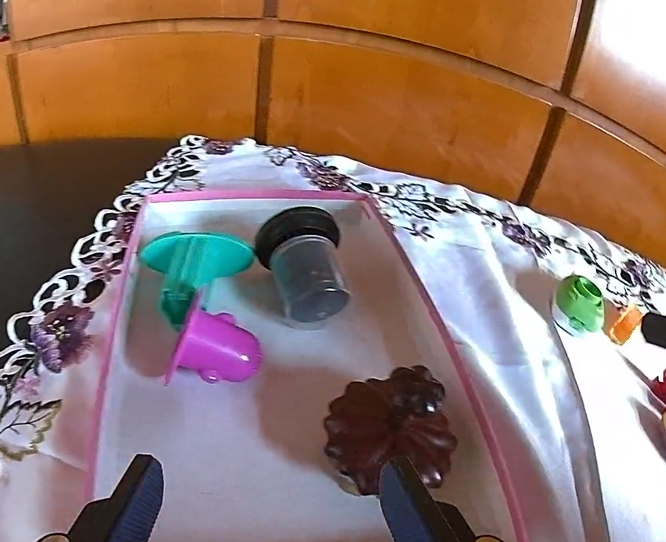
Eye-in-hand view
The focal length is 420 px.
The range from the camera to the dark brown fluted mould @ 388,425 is 17.1 centimetres.
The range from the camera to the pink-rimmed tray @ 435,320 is 24.7 centimetres.
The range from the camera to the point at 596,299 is 31.5 centimetres.
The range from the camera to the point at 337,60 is 46.8 centimetres.
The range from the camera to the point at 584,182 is 53.3 centimetres.
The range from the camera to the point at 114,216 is 33.5 centimetres.
